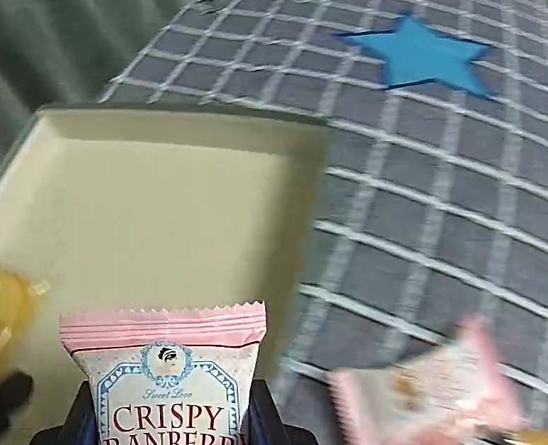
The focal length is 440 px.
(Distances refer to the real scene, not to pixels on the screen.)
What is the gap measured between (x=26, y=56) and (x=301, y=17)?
43.5 cm

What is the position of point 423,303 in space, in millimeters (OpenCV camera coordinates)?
(78, 38, 214)

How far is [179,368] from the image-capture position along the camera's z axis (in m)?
0.105

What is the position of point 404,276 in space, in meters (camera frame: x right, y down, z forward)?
(0.069, 0.026, 0.223)

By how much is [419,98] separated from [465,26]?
5.08 inches

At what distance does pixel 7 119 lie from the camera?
21.61 inches

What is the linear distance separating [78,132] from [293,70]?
0.167 metres

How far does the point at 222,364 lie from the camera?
0.109 metres

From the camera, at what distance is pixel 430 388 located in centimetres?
17.3

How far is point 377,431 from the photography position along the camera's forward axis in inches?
6.64

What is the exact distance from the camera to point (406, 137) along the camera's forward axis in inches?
10.73

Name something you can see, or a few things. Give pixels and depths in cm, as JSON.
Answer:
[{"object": "checked cloth", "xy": [454, 192], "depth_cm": 24.7}, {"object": "pink cranberry pack", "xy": [166, 441], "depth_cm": 9.3}]

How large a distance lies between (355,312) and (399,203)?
0.235 ft

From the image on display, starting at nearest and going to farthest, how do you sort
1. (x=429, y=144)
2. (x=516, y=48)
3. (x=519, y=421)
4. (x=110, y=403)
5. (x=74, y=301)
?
(x=110, y=403), (x=519, y=421), (x=74, y=301), (x=429, y=144), (x=516, y=48)

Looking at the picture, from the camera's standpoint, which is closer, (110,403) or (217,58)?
(110,403)

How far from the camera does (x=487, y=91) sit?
294mm

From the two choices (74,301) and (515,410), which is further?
(74,301)

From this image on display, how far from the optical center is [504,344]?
19.7 centimetres
